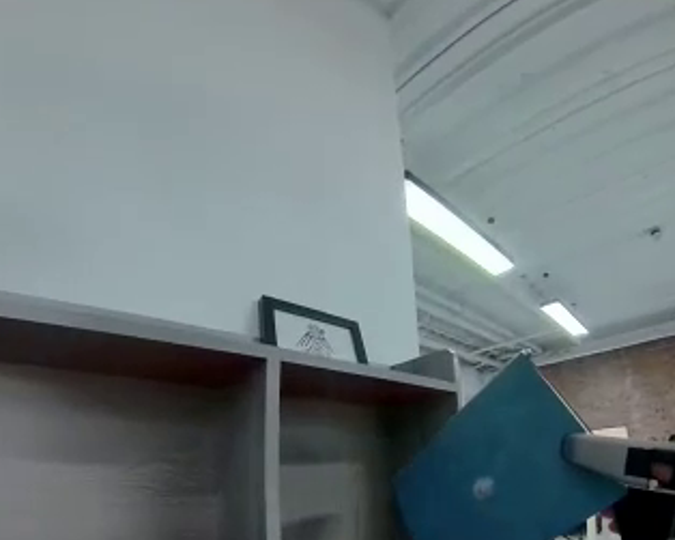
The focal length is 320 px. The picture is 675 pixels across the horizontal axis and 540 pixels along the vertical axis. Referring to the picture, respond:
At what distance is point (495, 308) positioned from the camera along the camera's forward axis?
11.799ft

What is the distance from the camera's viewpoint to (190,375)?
0.284 meters

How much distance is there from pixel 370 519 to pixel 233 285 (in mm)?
362

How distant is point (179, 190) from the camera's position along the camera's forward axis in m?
0.428

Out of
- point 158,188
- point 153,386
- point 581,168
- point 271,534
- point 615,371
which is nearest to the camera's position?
point 271,534

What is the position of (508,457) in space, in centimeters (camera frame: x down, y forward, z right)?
(15.1, 21.8, 14.6)

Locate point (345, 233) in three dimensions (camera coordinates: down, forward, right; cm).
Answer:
(-6.2, 57.4, 1.2)

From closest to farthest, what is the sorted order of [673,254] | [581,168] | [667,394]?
[581,168] < [673,254] < [667,394]

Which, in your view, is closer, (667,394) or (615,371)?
(667,394)

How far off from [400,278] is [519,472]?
439mm

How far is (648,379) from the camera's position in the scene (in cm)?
313.8

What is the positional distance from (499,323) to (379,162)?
387.3cm

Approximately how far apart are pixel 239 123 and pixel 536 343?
5.003 m

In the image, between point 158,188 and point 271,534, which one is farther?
point 158,188

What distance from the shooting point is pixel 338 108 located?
0.752 meters

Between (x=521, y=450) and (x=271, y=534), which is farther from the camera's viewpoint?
(x=521, y=450)

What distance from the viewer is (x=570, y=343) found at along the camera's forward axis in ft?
13.731

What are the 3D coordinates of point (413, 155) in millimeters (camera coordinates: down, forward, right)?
(-721, 2059, 450)

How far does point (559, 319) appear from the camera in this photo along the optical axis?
3.031 metres

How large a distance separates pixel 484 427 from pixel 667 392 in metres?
5.145

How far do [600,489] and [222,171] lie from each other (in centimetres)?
56.5

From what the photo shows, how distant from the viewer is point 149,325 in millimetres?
213

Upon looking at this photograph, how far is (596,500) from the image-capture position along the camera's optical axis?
0.484ft
